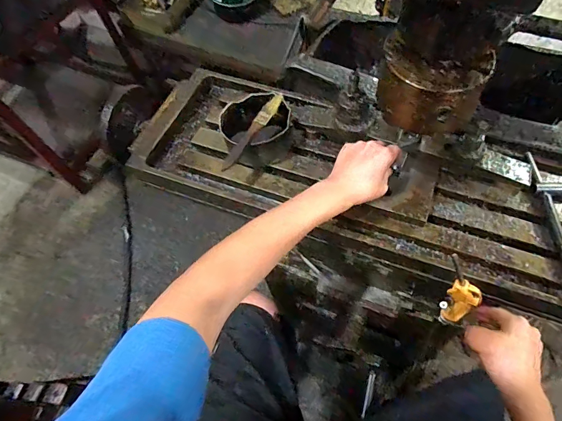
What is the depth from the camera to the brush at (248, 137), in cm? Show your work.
Edges: (282, 94), (221, 168)
Physical size parallel to the image plane ~ 14.1 cm
Size in pixels = sqrt((282 - 221)**2 + (168 - 94)**2) = 96 px
Focal length ~ 370 px
Depth = focal length * physical size / size in pixels = 370 * 14.1 / 96 = 54.3 cm
